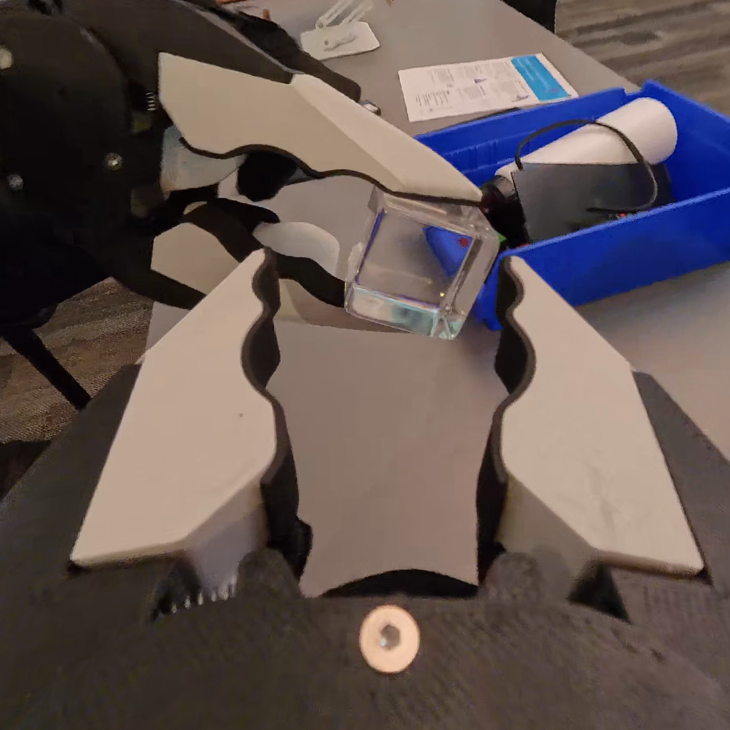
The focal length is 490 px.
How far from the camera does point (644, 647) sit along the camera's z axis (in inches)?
2.04

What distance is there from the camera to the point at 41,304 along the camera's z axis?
384mm

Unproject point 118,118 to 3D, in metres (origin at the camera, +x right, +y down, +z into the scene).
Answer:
(-0.075, -0.077, 0.144)

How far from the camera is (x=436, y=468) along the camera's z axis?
368 millimetres

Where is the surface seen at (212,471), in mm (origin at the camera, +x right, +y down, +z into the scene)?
(-22, 14, 75)

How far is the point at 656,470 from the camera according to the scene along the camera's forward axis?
2.86 inches

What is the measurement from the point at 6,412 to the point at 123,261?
158.1cm

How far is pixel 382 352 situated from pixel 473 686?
395 millimetres

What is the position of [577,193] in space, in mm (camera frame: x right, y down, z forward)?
(192, -159, 412)

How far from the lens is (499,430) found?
7.9 cm

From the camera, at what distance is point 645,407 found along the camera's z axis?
8.2cm

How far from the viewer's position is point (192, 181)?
0.176m

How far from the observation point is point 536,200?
39.6cm

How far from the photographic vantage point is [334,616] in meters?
0.055
